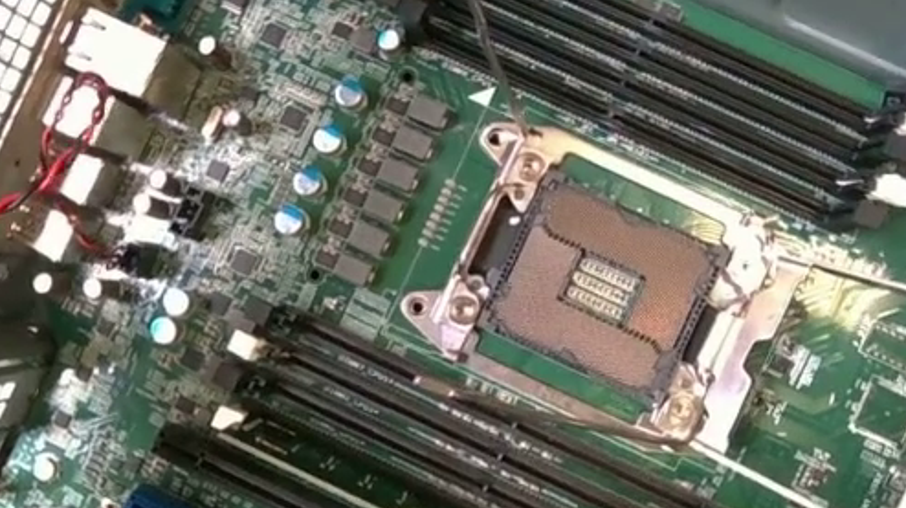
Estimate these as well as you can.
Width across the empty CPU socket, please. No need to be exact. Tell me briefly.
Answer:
Maybe 6 cm.
